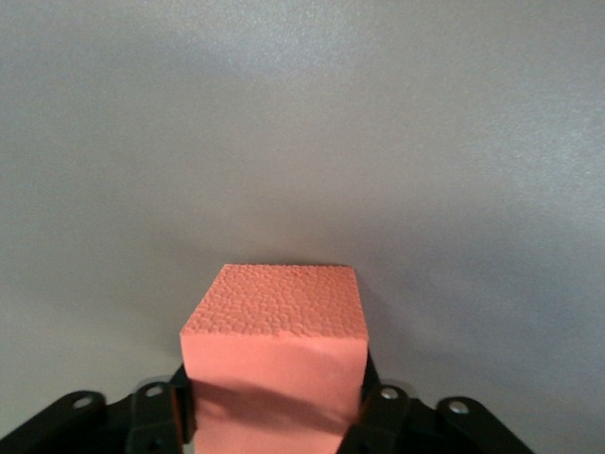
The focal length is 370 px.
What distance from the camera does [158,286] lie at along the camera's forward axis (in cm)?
18.3

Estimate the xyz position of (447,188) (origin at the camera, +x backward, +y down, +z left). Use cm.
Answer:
(-15.2, -1.8, -5.9)

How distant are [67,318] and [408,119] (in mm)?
200

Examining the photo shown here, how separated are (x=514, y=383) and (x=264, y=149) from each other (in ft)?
0.527

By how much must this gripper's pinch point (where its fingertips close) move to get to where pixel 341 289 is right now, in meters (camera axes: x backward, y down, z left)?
(0.017, -0.039, -0.025)

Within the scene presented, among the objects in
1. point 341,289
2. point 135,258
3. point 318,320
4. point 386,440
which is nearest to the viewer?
point 386,440

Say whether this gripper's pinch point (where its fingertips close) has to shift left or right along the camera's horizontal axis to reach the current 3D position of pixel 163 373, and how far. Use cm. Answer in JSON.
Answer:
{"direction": "left", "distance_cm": 6.8}

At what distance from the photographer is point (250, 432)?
130 mm

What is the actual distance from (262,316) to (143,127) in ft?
0.327

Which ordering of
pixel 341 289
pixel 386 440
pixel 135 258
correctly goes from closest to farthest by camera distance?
pixel 386 440, pixel 341 289, pixel 135 258

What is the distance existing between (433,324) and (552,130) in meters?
0.095

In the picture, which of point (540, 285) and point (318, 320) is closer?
point (318, 320)

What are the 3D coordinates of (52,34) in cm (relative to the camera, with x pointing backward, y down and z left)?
(-15.4, -8.3, 10.7)

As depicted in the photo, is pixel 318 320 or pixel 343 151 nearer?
pixel 318 320

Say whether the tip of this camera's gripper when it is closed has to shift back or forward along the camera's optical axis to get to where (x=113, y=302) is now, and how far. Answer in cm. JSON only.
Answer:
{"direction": "forward", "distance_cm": 2.5}

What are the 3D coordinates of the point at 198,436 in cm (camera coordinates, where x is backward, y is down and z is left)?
(-13.2, 7.5, 3.9)

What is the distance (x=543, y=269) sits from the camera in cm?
15.6

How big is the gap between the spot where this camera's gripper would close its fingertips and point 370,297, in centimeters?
5.1

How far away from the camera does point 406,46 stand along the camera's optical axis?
13.9cm

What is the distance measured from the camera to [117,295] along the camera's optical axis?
0.617ft

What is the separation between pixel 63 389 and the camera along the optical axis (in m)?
0.213

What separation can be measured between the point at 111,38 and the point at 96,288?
120mm

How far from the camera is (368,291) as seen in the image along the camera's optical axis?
0.170 m

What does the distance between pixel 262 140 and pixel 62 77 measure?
92 mm

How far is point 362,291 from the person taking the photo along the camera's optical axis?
0.559 ft

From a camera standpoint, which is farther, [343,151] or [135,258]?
[135,258]

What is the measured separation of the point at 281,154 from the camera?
0.156 m
